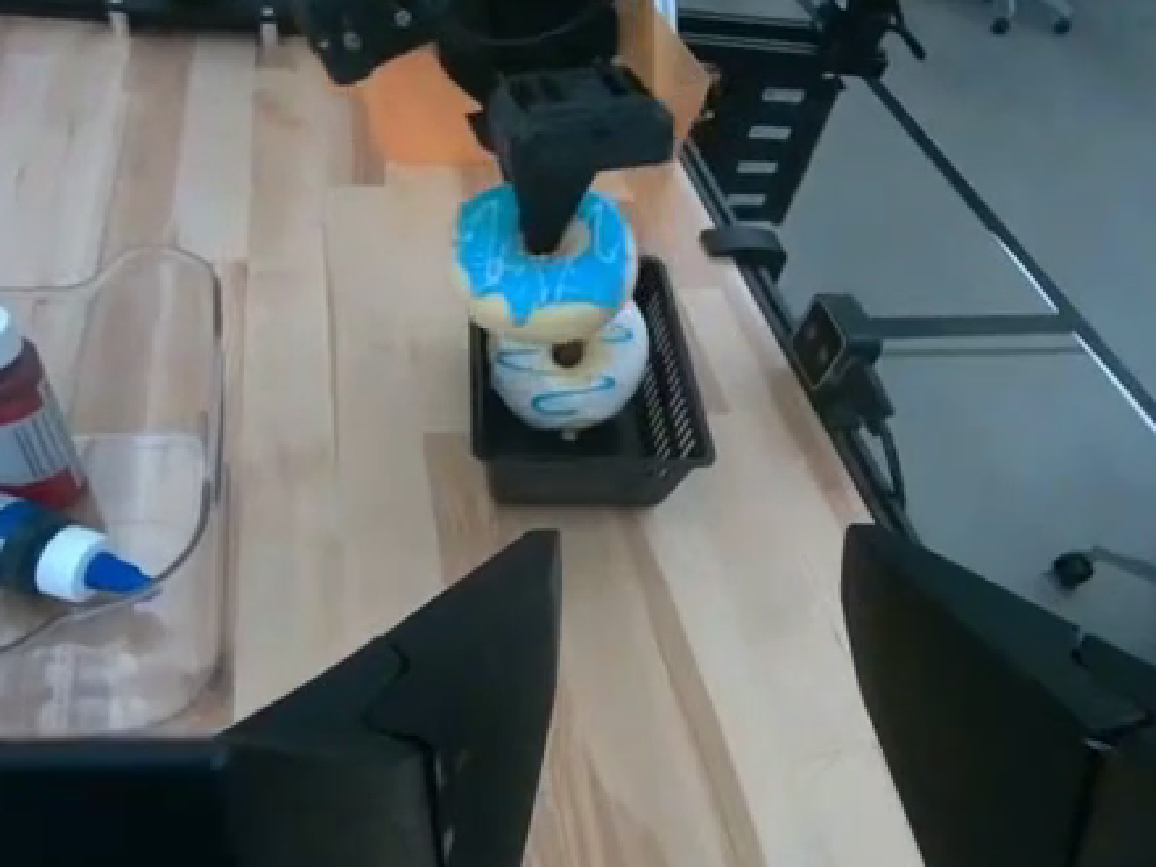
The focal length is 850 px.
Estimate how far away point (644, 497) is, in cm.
43.3
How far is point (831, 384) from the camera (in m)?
0.51
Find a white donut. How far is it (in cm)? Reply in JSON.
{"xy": [563, 398], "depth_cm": 41.5}
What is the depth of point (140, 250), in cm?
50.4
